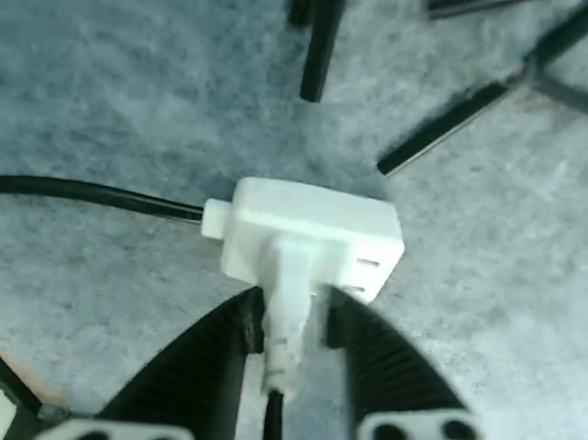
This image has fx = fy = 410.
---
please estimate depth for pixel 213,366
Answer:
9.3 centimeters.
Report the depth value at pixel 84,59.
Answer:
9.2 centimeters.
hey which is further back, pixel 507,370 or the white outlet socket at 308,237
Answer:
Pixel 507,370.
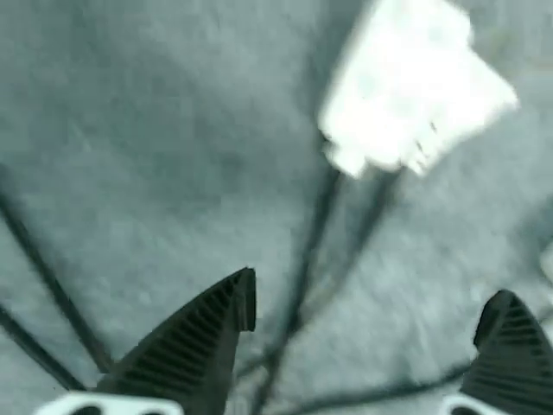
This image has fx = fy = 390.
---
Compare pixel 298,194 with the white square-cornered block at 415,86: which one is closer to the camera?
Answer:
The white square-cornered block at 415,86.
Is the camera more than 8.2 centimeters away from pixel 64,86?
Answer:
Yes.
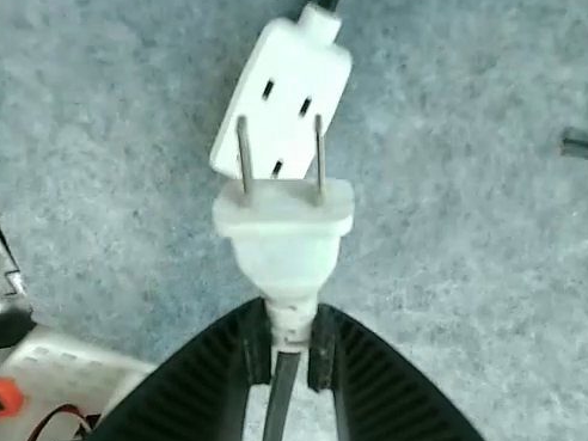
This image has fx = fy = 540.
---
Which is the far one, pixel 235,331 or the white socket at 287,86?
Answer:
The white socket at 287,86.
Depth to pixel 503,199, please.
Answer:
18.5 centimeters.
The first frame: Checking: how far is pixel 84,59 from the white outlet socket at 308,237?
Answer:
6.8 centimeters.
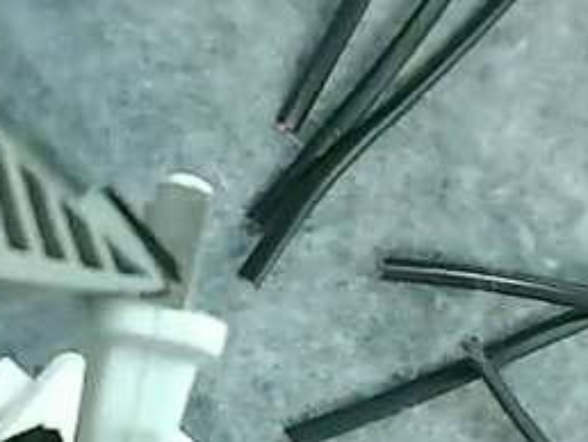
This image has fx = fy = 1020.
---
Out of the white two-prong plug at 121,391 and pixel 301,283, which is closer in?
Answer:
The white two-prong plug at 121,391.
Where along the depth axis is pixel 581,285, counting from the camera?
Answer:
22.5 centimeters.
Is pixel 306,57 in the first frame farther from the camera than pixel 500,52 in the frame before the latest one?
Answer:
No.
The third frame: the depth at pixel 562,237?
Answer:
18.9 centimeters.
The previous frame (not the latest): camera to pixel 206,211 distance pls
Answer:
20.1 centimeters.
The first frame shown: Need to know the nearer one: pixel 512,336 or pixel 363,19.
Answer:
Pixel 363,19.
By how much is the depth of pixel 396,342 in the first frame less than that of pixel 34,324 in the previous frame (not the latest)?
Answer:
13.1 centimeters.
